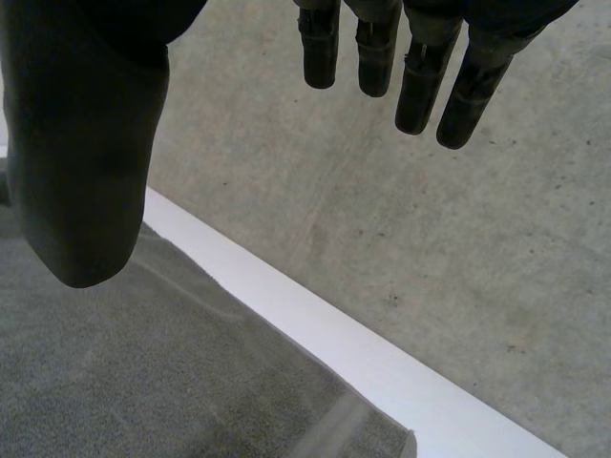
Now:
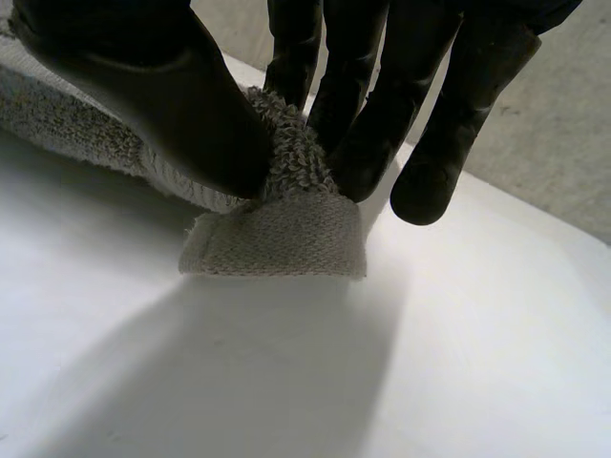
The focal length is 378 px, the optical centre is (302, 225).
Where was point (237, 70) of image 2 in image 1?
[273, 283]
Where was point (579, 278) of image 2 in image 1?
out of view
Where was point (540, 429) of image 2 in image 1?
out of view
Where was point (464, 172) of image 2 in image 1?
[476, 398]
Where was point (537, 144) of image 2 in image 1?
[543, 384]
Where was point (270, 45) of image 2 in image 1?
[303, 260]
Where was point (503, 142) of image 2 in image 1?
[512, 377]
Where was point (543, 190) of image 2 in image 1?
[554, 428]
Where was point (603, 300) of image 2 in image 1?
out of view
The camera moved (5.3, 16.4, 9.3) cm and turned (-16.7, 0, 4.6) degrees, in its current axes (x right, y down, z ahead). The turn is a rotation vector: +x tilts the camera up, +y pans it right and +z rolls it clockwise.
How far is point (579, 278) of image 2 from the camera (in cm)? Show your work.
In image 1: out of view, so can't triangulate
Depth ≈ 36.2 cm
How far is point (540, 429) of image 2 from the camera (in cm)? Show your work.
In image 1: out of view, so can't triangulate
Depth ≈ 16.4 cm
